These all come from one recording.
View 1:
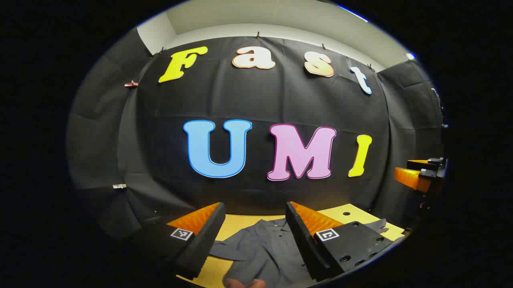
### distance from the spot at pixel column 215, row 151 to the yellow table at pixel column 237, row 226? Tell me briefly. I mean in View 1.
Roughly 47.9 cm in a straight line.

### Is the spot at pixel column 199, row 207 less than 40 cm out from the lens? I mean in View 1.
Nope

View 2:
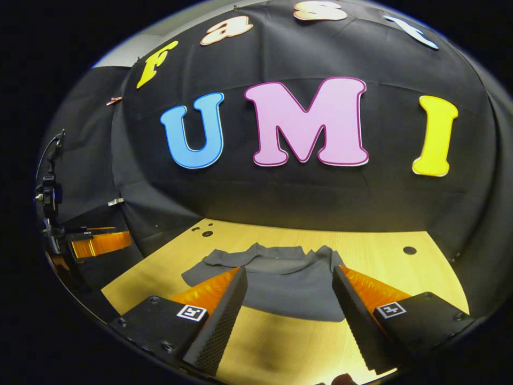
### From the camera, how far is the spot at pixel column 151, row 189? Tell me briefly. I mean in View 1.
About 54.8 cm.

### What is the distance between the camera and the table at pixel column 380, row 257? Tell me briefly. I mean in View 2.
The depth is 40.7 cm.

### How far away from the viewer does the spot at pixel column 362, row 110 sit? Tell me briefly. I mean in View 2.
Roughly 35.3 cm from the viewpoint.

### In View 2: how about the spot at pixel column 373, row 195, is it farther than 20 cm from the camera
Yep

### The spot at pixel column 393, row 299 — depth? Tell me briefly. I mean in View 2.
5.9 cm or so.

